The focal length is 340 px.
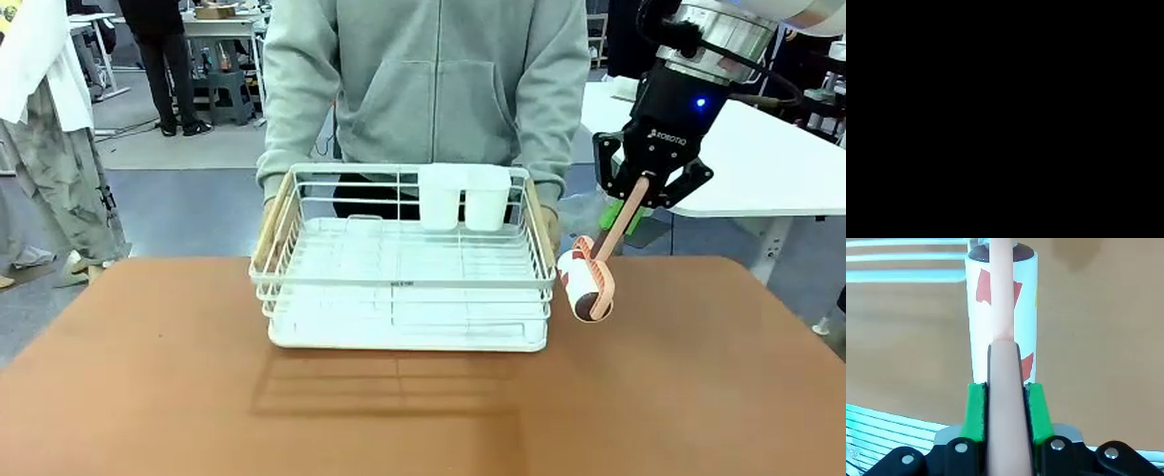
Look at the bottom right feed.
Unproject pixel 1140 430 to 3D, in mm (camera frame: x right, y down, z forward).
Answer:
(173, 96, 413)

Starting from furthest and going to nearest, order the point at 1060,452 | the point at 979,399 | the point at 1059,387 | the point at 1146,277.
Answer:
the point at 1059,387 > the point at 1146,277 > the point at 979,399 > the point at 1060,452

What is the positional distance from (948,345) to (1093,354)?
0.18 metres

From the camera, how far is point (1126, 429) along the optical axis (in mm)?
419

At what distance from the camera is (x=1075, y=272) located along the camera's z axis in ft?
1.12

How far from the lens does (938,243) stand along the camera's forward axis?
0.36 metres

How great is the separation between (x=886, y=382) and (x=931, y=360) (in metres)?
0.10

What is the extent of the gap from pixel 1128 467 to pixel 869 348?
17.48 inches

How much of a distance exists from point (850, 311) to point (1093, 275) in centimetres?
33.3

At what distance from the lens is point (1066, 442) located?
11.5 cm

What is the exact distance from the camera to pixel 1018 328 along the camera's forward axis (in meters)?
0.18

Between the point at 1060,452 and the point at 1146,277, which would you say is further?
the point at 1146,277

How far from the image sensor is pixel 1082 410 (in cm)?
42.2

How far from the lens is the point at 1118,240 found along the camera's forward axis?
0.31 m

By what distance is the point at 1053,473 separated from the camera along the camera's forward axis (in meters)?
0.10

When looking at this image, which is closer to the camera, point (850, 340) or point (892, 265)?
point (892, 265)

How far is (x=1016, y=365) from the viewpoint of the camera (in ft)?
0.50

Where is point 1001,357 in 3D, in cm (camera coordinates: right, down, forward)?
(-0.2, 0.0, 15.3)

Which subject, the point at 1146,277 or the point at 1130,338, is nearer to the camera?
the point at 1146,277

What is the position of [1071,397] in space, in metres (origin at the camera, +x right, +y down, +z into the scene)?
(0.081, 0.051, 0.418)

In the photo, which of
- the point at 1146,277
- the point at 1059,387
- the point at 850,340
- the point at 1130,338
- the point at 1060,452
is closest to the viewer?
the point at 1060,452

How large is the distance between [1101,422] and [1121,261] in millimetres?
206

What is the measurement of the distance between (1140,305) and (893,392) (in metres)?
0.37
